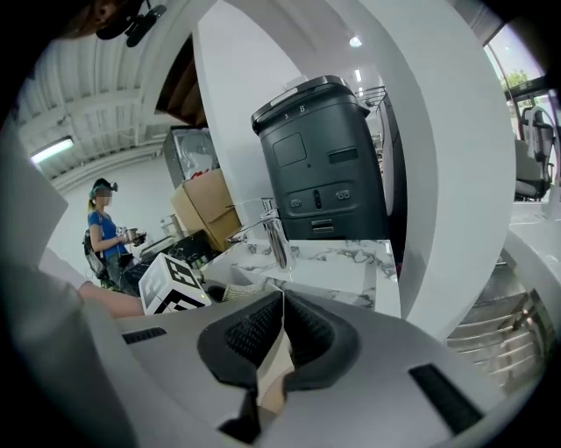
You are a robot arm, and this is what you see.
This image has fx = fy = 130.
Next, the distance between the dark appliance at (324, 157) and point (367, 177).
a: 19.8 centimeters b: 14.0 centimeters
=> a
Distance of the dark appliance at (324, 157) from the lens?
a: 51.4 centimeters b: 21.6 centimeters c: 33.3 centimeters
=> a
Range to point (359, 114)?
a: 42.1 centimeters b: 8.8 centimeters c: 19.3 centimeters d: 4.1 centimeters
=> a
